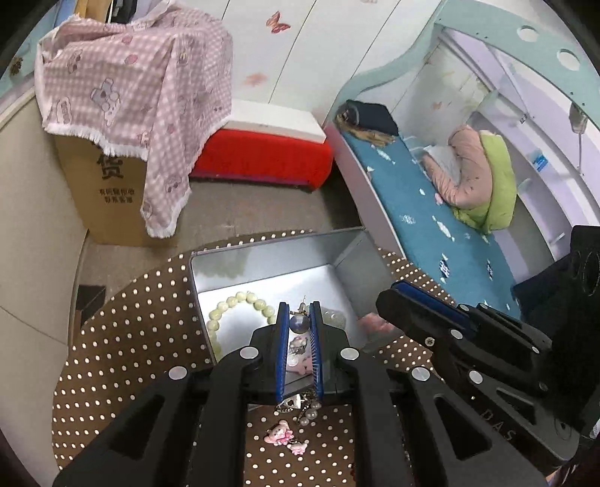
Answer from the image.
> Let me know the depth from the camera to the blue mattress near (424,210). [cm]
Approximately 99.6 cm.
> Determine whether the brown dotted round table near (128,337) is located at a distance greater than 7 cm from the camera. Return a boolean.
True
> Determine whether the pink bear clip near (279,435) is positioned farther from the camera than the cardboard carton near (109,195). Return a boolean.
False
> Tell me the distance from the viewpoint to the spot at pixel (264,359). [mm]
That's 79 mm.
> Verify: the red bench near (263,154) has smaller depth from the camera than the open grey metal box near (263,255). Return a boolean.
False
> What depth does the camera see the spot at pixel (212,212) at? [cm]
The depth is 107.7 cm.
